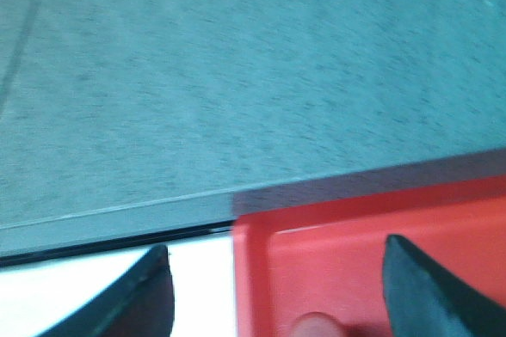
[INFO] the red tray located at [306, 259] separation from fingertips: 24.4 centimeters
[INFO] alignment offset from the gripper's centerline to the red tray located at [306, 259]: right 2.4 centimeters, then down 13.3 centimeters
